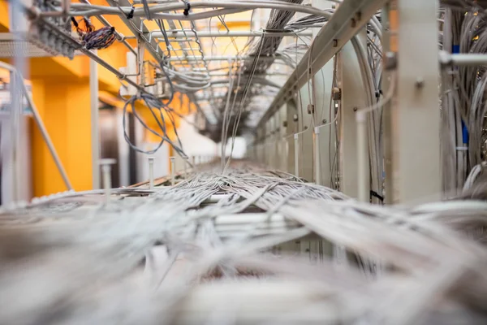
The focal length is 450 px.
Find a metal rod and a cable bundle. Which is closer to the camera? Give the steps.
Metal rod: pixel (230, 34), depth ≈ 176.2 cm
Cable bundle: pixel (158, 120), depth ≈ 204.0 cm
Comparison: 176.2 < 204.0
Closer: metal rod
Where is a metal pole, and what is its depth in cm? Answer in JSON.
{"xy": [94, 122], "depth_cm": 226.8}
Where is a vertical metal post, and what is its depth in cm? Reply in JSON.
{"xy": [349, 119], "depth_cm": 135.3}
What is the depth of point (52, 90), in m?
2.656
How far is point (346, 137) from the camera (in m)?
1.351
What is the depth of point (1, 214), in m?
1.152
